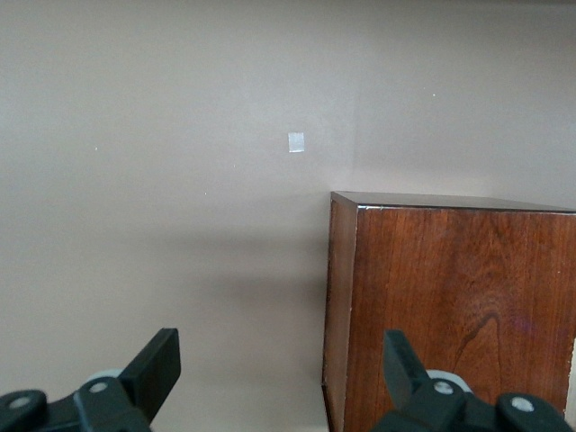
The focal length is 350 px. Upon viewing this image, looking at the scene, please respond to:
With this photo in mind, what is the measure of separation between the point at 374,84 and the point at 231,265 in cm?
36.9

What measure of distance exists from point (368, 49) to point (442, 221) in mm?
319

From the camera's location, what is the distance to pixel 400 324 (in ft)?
1.228

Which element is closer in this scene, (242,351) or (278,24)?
(278,24)

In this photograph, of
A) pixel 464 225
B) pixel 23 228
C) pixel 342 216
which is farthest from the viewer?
pixel 23 228

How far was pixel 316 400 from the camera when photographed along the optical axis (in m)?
0.615

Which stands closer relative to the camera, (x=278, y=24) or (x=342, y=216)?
(x=342, y=216)

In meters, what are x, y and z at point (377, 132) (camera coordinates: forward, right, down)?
(0.553, 0.138, -0.138)

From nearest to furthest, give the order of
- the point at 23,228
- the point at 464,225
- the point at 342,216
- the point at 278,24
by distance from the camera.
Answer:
the point at 464,225, the point at 342,216, the point at 278,24, the point at 23,228

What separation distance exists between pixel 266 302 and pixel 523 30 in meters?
0.593

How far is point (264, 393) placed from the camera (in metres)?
0.611

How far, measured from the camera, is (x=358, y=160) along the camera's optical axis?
558 millimetres

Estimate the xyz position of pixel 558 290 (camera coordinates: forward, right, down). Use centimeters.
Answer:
(37.6, 29.1, 7.7)

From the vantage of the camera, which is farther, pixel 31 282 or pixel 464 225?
pixel 31 282

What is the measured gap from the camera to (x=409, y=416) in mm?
89

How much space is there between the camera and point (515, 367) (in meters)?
0.387

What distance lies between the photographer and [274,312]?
59.1 cm

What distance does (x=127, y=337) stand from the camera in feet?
1.938

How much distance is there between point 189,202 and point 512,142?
0.531 meters

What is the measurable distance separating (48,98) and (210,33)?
26.9 centimetres

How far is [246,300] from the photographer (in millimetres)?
586

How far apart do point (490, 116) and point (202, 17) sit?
0.473 metres

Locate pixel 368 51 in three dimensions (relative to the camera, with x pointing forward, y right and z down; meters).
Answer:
(0.535, 0.120, -0.259)
